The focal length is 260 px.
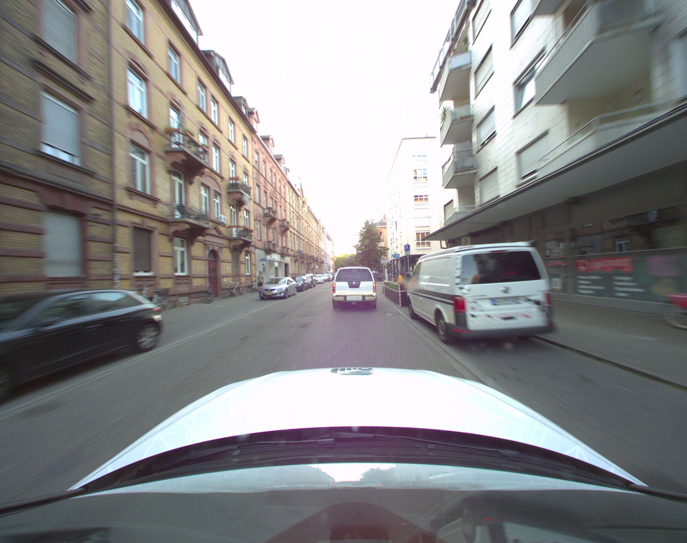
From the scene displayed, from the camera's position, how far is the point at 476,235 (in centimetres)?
1472

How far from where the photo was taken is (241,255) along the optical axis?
21596 mm

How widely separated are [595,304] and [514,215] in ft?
15.1

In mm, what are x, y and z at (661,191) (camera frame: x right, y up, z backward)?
(7163, 1782, -5882)

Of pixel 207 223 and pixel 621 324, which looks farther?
pixel 207 223

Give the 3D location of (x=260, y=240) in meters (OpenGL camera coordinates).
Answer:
(-8.92, 2.92, -26.06)

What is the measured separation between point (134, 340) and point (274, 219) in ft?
81.7

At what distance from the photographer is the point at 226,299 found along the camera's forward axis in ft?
57.0

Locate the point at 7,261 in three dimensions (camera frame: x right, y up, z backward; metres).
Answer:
(-9.13, 0.23, -6.89)

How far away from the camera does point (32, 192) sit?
749 centimetres

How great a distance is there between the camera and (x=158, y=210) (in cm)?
1247

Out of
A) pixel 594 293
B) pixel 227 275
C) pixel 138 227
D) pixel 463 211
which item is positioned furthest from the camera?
pixel 227 275

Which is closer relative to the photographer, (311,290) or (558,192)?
(558,192)

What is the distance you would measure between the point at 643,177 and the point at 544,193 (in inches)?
79.3

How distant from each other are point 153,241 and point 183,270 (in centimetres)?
293

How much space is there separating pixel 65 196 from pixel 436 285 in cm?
1171

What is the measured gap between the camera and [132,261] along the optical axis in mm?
10780

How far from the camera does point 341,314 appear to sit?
9.40 meters

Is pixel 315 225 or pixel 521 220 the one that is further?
pixel 315 225

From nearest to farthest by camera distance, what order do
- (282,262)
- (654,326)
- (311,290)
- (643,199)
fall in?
(654,326) → (643,199) → (311,290) → (282,262)

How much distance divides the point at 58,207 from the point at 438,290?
38.6 feet

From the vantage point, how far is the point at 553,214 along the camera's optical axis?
29.8 feet

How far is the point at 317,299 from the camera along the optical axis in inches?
586
